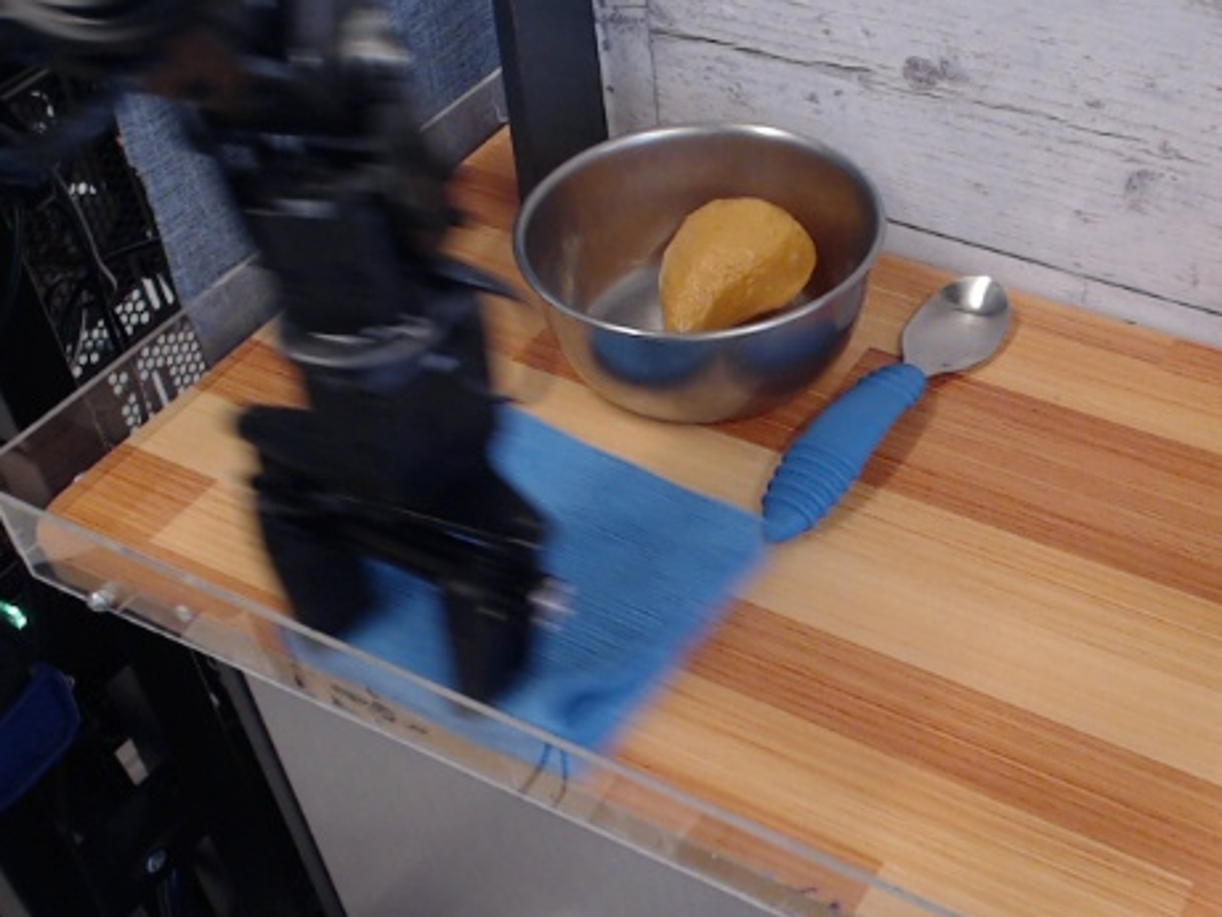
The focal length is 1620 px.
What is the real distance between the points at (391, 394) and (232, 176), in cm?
5.9
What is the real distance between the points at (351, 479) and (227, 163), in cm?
8.2
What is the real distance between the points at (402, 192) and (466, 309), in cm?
4.5
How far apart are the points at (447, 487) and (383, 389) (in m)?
0.035
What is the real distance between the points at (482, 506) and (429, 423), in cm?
2.4
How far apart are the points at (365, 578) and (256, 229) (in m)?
0.117
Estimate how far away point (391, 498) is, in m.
0.393
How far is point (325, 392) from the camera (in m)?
0.385
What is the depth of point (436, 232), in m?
0.369
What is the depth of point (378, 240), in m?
0.358
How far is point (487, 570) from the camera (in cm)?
39.5
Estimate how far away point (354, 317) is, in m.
0.370
